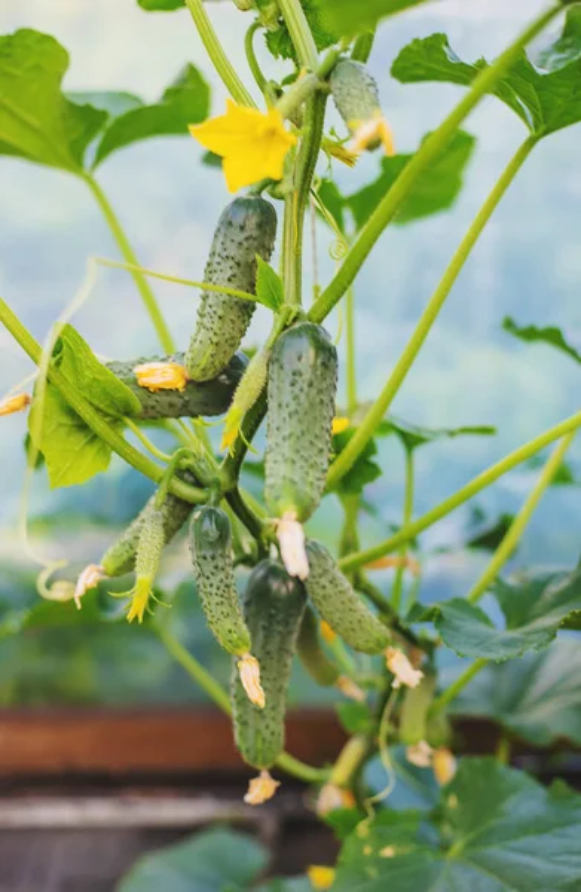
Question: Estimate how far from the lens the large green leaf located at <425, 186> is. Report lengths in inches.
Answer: 36.9 inches

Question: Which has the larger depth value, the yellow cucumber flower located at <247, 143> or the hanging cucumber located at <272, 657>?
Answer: the hanging cucumber

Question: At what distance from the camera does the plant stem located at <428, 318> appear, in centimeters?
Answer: 70.4 centimeters

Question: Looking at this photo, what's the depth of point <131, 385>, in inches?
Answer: 26.5 inches

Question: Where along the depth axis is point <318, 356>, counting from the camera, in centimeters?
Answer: 60.4 centimeters

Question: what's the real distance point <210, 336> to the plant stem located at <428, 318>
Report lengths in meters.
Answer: 0.126 meters

